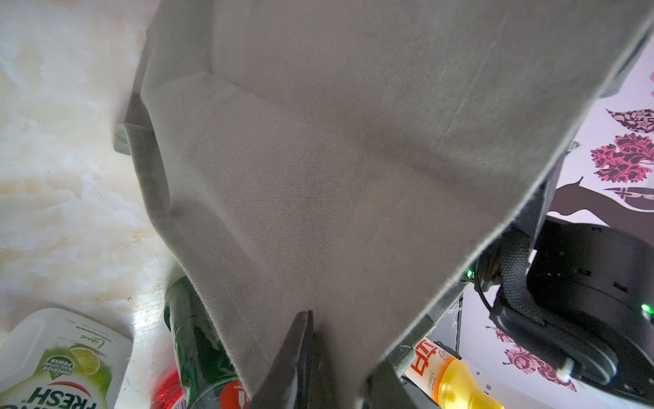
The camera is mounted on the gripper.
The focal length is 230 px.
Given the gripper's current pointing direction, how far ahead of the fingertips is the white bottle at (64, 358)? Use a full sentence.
Projected onto the approach axis, the distance from the fingertips to the white bottle at (64, 358) comes to 4.0 cm.
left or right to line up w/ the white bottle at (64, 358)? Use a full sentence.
To center on the white bottle at (64, 358), the arm must translate left.
